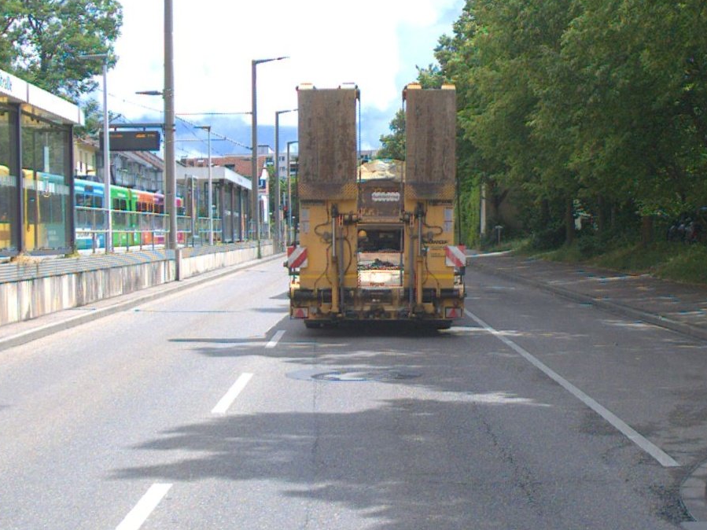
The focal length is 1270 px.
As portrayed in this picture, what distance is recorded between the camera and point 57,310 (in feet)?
69.6

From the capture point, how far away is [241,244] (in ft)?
176

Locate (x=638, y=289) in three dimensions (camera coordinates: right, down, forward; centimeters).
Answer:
(659, 55, 2926)

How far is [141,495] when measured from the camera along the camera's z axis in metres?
7.62

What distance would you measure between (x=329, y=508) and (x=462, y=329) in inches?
505

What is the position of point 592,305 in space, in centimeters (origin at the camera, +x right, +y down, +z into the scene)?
(495, 81, 2617)

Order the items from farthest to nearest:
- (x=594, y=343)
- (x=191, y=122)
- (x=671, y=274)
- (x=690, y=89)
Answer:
(x=191, y=122) → (x=671, y=274) → (x=690, y=89) → (x=594, y=343)

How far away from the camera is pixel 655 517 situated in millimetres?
7129

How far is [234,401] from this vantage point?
11.7 meters

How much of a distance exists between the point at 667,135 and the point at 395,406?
24185 mm

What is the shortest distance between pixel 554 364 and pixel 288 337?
4.81 meters

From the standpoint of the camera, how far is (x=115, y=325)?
20438 mm

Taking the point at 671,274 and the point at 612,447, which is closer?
the point at 612,447

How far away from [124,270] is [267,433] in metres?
18.0

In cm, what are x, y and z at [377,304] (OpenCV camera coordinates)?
(34, 54, 1816)

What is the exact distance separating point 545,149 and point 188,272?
11.4 metres

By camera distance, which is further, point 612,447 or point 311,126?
point 311,126

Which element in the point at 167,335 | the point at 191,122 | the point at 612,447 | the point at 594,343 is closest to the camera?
the point at 612,447

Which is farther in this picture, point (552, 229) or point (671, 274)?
point (552, 229)

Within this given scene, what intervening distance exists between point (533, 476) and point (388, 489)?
100 centimetres

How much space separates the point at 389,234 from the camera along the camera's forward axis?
1161 inches

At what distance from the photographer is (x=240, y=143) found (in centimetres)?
6395

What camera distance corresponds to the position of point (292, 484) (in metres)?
8.00
